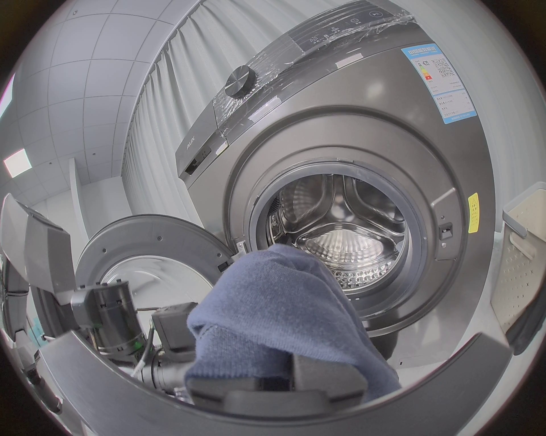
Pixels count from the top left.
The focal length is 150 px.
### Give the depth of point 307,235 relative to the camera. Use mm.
579 millimeters

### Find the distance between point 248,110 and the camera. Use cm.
20.8 centimeters

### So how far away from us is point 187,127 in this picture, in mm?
1001 millimeters

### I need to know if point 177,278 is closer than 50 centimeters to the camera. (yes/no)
yes

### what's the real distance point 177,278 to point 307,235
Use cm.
46.6 centimeters

